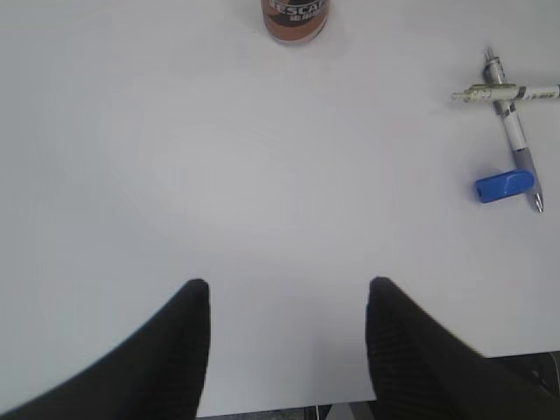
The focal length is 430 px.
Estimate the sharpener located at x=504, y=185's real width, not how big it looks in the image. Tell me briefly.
The width of the sharpener located at x=504, y=185 is 1.9 centimeters.
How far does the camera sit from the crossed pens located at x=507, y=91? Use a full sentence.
The camera depth at the crossed pens located at x=507, y=91 is 36.2 centimeters.
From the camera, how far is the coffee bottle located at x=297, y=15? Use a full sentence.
Seen from the camera, the coffee bottle located at x=297, y=15 lies at a depth of 33.7 centimeters.
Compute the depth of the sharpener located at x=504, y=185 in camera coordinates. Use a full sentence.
The camera is separated from the sharpener located at x=504, y=185 by 33.7 centimeters.
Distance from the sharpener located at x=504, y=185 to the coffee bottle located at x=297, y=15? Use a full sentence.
The distance of the coffee bottle located at x=297, y=15 from the sharpener located at x=504, y=185 is about 20.9 centimeters.
